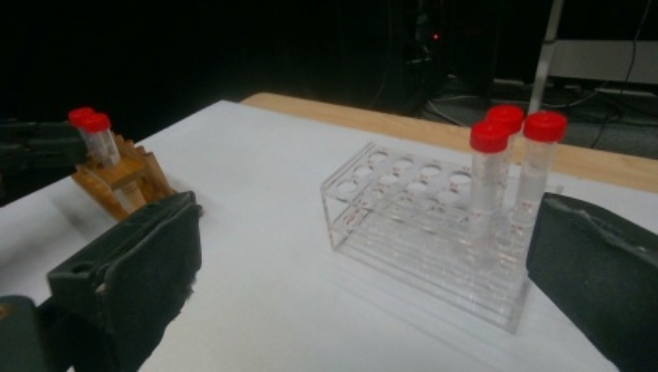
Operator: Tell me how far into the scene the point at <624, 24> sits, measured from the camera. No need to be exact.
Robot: 142 centimeters
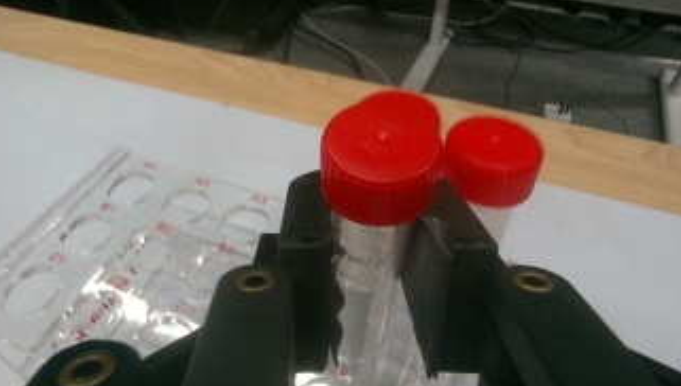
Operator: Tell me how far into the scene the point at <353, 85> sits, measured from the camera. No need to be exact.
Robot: 38 centimeters
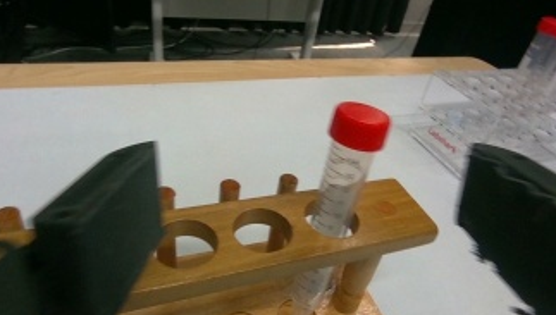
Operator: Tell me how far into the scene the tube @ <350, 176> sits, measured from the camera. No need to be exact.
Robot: 14 centimeters
